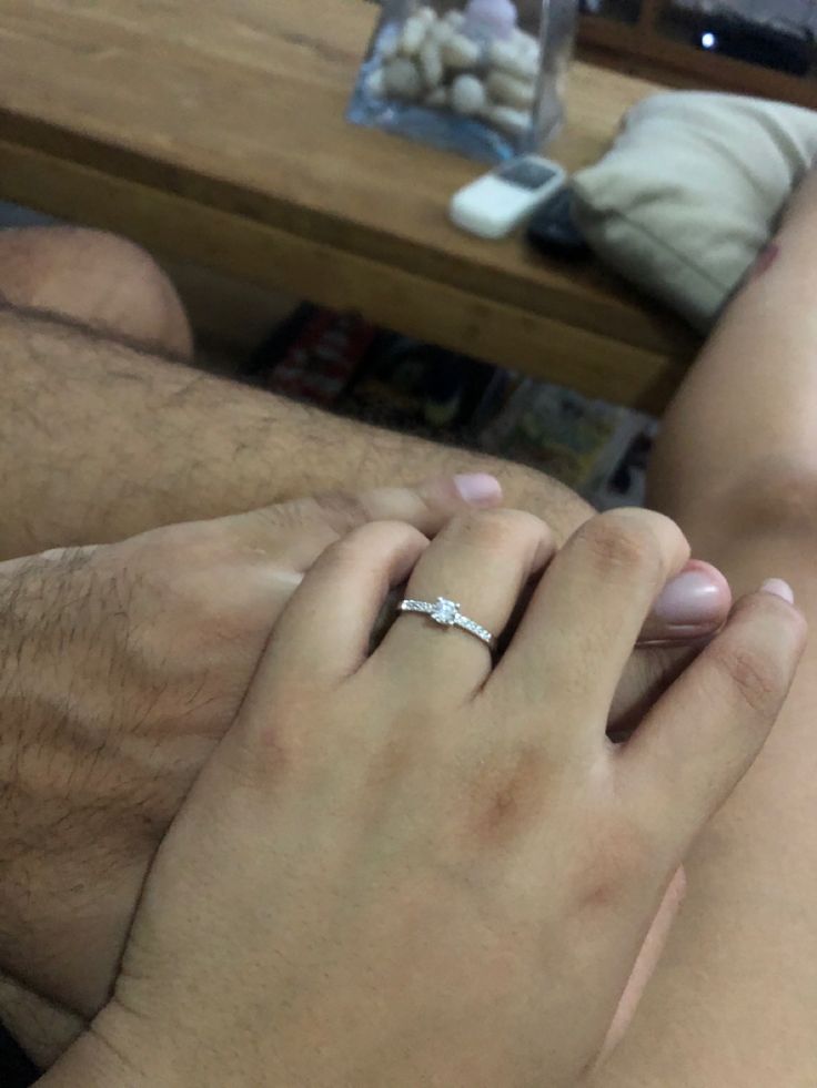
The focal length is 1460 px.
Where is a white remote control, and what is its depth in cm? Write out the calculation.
Position in the image: (506, 196)
Endpoints: (456, 223), (560, 166)
Apparent span = √((560 − 456)² + (223 − 166)²) = 119 px
True span ≈ 11.0 cm
Distance = focal length × true span ÷ apparent span = 1460 × 11.0 ÷ 119 = 135.0 cm
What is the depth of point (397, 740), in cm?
71.0
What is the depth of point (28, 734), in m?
0.79
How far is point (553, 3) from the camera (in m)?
1.45
